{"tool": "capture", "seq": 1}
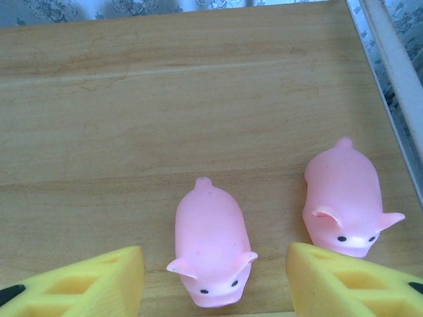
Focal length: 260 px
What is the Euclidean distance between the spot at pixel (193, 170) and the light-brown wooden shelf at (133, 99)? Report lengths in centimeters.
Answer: about 6.0 cm
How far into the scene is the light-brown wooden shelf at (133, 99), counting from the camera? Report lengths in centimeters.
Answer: about 15.5 cm
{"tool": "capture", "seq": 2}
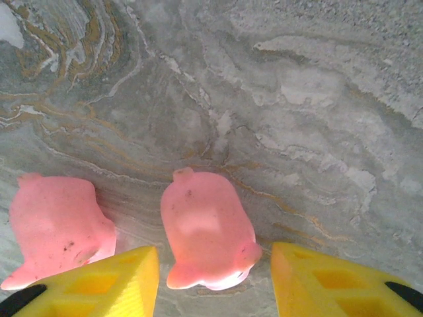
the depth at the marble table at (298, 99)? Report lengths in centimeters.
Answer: about 10.4 cm
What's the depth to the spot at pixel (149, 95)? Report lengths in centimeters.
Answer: about 10.8 cm
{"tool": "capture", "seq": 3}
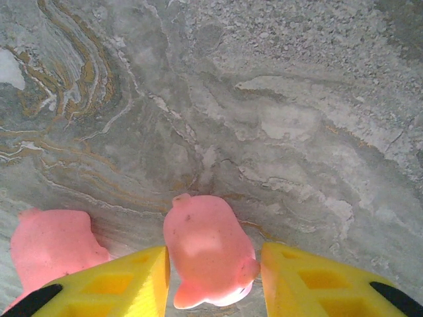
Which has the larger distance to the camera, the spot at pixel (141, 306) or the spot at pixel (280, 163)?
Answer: the spot at pixel (280, 163)
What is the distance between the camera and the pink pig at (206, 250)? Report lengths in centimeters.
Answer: about 8.7 cm
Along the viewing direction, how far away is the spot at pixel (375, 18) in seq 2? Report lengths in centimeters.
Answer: about 9.9 cm
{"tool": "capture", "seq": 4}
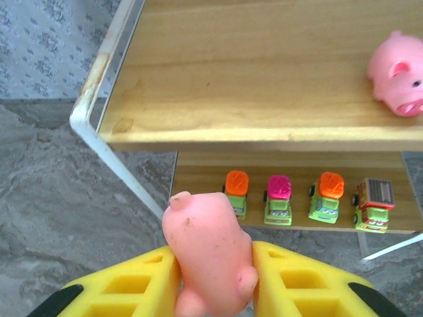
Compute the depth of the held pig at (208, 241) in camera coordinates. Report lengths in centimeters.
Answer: about 7.9 cm
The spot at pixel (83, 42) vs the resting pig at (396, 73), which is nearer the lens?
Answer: the resting pig at (396, 73)
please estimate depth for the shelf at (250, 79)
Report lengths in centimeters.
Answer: about 17.9 cm
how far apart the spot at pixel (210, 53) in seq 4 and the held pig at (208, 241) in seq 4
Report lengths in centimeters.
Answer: about 16.0 cm
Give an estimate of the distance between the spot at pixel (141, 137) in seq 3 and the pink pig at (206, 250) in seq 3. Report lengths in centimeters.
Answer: about 5.8 cm
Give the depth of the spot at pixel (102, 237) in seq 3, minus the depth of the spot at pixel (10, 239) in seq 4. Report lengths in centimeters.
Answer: -37.7 cm
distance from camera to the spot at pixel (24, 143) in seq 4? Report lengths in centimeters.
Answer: about 62.1 cm
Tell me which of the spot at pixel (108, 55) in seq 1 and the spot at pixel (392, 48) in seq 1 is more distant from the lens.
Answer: the spot at pixel (108, 55) in seq 1
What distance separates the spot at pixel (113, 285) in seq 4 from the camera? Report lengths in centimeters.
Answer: about 6.8 cm
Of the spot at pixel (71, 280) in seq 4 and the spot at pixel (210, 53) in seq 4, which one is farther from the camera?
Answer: the spot at pixel (71, 280) in seq 4
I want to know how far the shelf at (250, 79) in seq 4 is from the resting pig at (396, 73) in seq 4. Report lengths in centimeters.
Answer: about 8.4 cm
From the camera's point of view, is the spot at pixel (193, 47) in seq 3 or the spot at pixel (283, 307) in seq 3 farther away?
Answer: the spot at pixel (193, 47) in seq 3
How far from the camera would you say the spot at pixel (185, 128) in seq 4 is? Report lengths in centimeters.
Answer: about 16.4 cm
